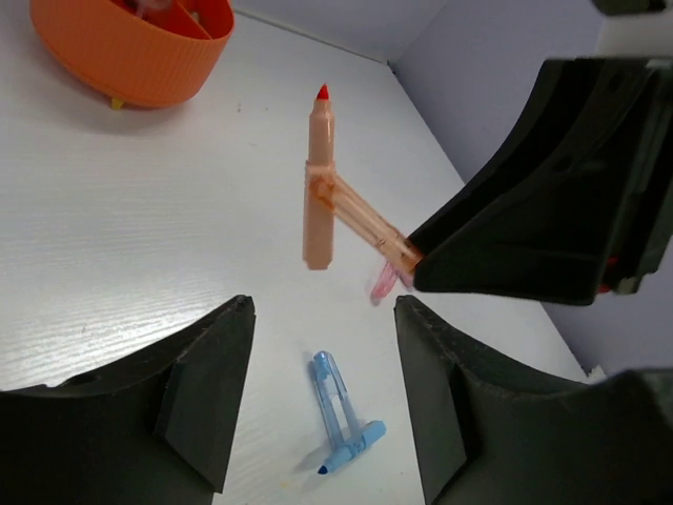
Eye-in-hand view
Of the two, the surface at (59, 439) and the surface at (300, 423), the farther is the surface at (300, 423).
The range from the camera to the surface at (120, 302) is 280 mm.
The image puts the surface at (497, 283) at a depth of 190 mm.
As the crow flies, the surface at (300, 423) to the surface at (59, 439) is 285 mm.
